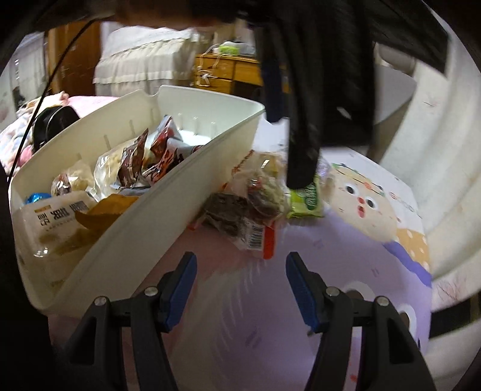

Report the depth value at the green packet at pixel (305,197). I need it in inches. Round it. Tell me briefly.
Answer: Roughly 8 inches.
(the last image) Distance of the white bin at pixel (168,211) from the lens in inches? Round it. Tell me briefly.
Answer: 5 inches from the camera.
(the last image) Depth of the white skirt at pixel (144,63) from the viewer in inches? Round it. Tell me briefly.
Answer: Roughly 41 inches from the viewpoint.
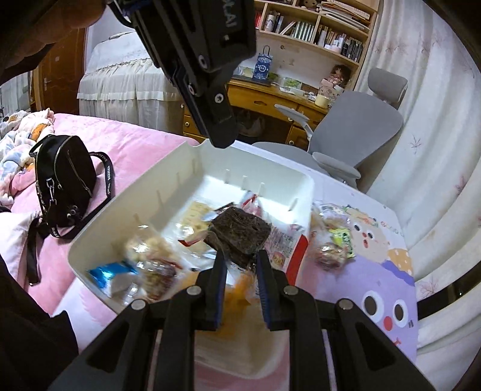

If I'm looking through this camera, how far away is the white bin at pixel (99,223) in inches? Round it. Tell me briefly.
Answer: 7 inches, roughly.
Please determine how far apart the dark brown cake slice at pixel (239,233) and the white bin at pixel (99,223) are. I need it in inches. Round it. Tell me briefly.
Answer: Approximately 7 inches.
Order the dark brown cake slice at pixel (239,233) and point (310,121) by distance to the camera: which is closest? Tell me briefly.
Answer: Should be the dark brown cake slice at pixel (239,233).
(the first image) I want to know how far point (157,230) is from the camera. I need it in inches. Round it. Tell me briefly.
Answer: Estimated at 5 inches.
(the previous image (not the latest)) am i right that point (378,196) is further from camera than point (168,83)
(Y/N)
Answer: N
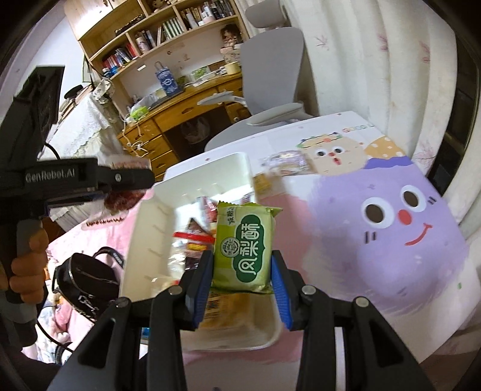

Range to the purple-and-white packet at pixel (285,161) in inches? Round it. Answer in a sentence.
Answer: The camera is 14 inches from the purple-and-white packet at pixel (285,161).
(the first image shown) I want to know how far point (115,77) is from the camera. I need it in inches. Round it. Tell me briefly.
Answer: Maybe 47 inches.
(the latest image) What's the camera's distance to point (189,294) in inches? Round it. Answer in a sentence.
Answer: It's 3 inches away.
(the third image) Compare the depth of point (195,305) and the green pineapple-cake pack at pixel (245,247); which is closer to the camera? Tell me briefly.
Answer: Point (195,305).
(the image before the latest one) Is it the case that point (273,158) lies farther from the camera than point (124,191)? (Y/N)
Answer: Y
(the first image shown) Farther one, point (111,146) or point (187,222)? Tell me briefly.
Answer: Point (111,146), I'd say.
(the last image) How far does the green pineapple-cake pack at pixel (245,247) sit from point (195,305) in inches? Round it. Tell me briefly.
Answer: Straight line: 2 inches.
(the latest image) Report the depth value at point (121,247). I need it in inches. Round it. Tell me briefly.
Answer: Depth: 24 inches.
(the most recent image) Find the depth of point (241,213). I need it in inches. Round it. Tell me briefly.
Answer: 5 inches, roughly.
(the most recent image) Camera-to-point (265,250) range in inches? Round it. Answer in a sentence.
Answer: That's 5 inches.
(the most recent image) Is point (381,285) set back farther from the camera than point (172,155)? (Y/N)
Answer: N
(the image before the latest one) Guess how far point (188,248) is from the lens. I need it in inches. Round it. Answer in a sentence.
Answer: I'd estimate 10 inches.
